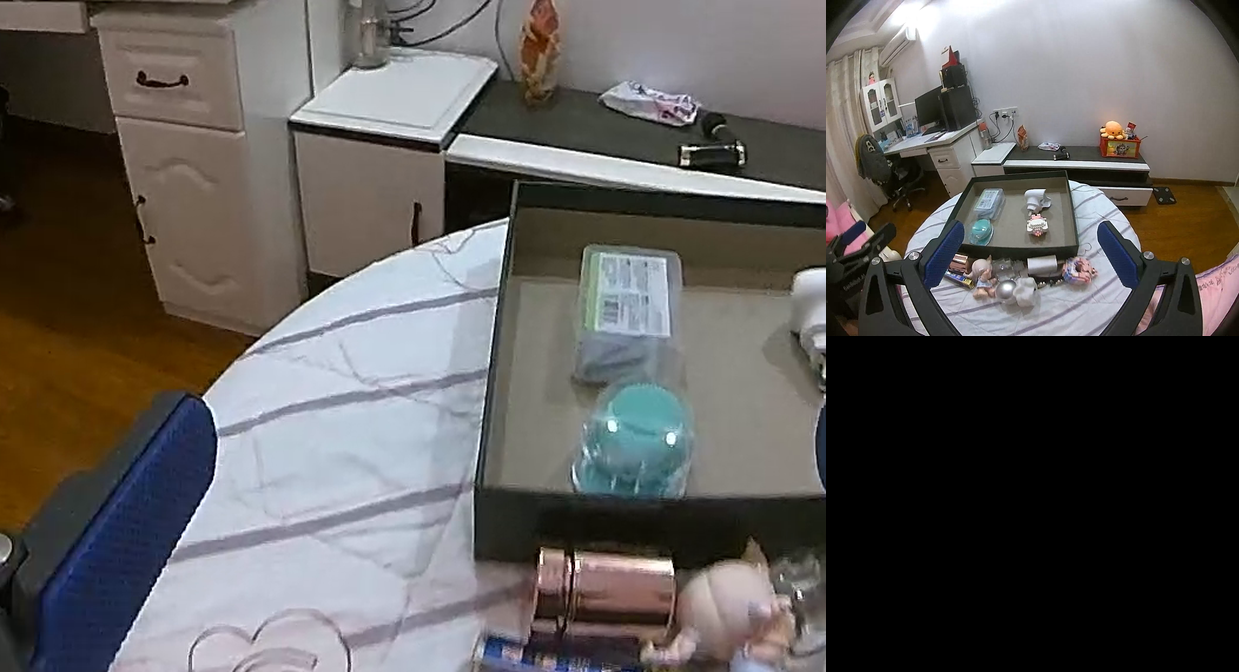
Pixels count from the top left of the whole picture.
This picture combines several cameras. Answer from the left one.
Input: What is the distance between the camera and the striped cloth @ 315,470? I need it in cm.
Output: 33.8cm
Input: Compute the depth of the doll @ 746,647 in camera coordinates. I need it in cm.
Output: 23.2cm
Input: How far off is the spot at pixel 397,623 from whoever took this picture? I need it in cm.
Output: 28.0cm
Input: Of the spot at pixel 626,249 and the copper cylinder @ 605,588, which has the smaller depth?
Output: The copper cylinder @ 605,588
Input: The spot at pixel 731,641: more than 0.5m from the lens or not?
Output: Nope
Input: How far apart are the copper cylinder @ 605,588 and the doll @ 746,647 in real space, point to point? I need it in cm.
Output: 5.9cm
